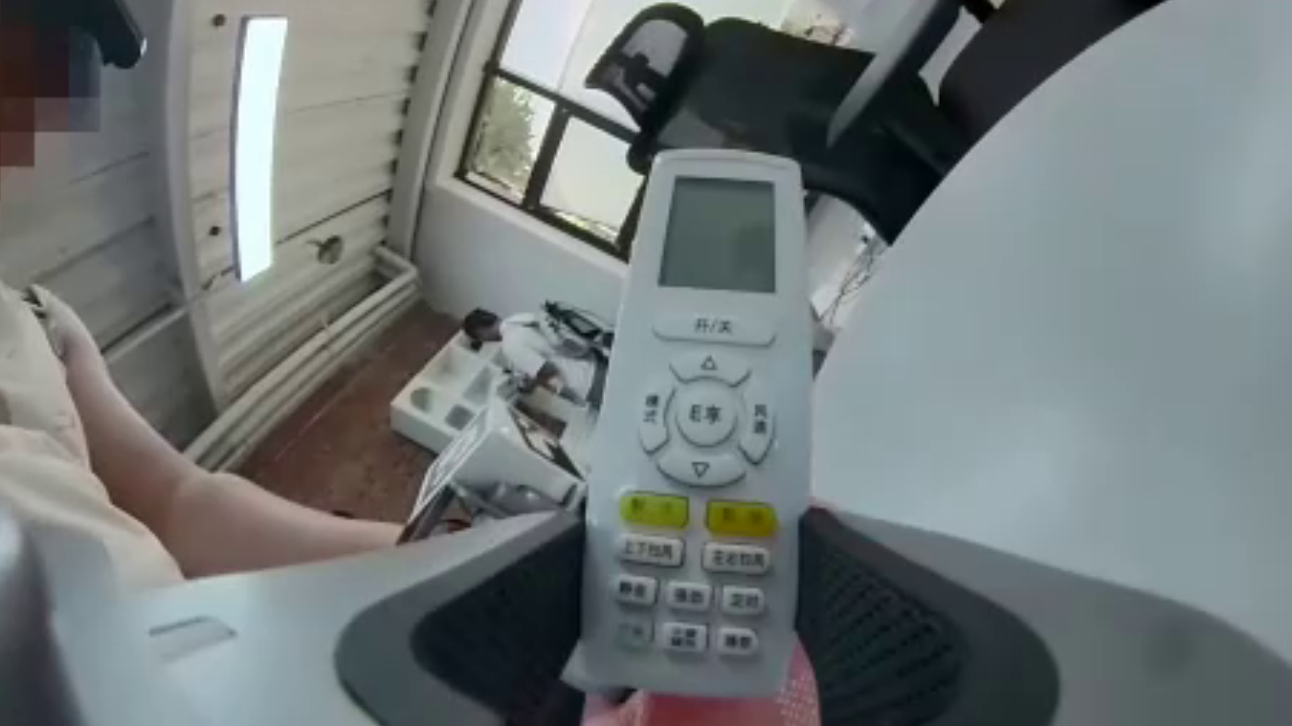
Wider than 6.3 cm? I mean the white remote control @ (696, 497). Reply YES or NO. NO
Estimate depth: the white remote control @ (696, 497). about 9.4 cm
